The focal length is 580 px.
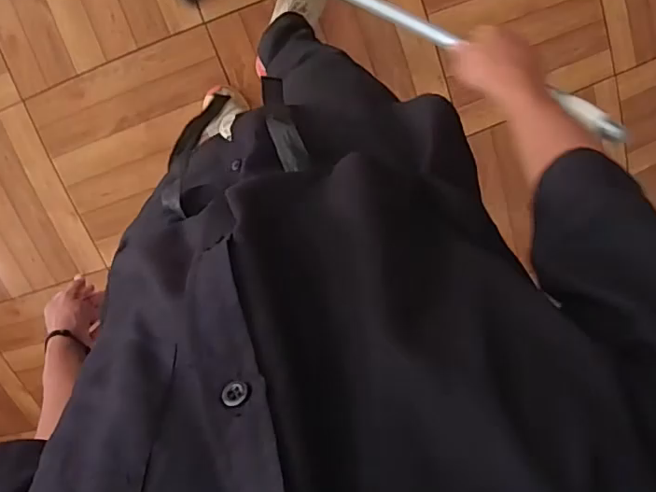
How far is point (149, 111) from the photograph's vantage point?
131.5cm

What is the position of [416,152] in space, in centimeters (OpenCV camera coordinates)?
(7.9, -8.2, 50.8)

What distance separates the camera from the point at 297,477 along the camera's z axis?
18.7 centimetres

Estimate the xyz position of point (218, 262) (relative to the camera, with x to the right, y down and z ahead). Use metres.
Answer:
(-0.052, 0.008, 0.272)

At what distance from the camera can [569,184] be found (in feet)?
1.177

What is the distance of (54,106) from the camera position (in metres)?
1.275

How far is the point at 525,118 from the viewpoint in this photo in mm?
491

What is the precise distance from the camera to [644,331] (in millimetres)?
242

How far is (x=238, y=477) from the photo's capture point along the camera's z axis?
19.7 cm

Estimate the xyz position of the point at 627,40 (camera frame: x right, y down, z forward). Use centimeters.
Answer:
(88.9, -55.3, 144.3)

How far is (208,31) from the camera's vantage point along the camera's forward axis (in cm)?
126.2

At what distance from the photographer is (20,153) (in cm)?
133.3
